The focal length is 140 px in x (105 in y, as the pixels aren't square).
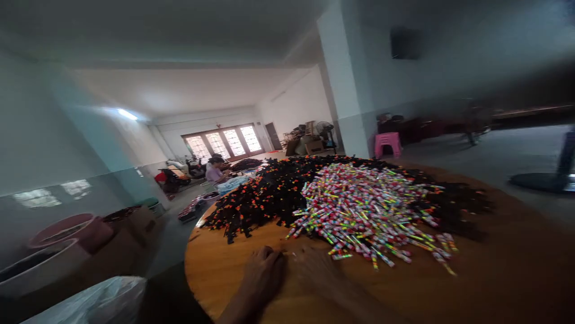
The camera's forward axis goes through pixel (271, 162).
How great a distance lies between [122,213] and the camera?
6.755ft

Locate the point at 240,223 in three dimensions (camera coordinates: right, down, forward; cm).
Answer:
(-13.2, 34.6, 59.5)

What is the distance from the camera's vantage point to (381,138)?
259.9cm

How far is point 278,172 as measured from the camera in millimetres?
675

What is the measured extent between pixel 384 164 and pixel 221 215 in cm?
86.8

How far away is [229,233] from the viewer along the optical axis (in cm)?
56.1

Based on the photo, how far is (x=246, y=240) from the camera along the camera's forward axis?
51.2cm

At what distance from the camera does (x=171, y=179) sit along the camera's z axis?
18.882 ft

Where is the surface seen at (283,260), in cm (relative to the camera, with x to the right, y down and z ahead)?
(3.3, 36.3, 39.0)

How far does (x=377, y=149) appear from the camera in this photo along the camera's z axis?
275.1cm

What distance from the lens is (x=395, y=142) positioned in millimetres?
2394

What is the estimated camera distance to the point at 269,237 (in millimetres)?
498

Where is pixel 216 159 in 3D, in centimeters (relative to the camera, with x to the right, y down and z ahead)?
(-103.1, -4.5, 259.6)
